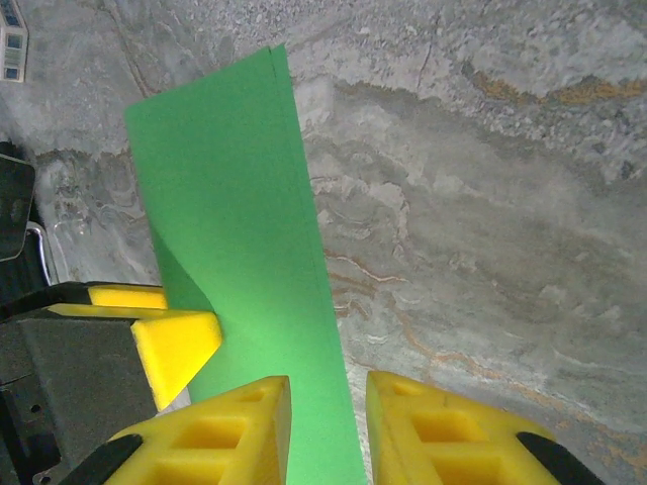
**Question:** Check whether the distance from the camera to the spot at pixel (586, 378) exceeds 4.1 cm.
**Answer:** Yes.

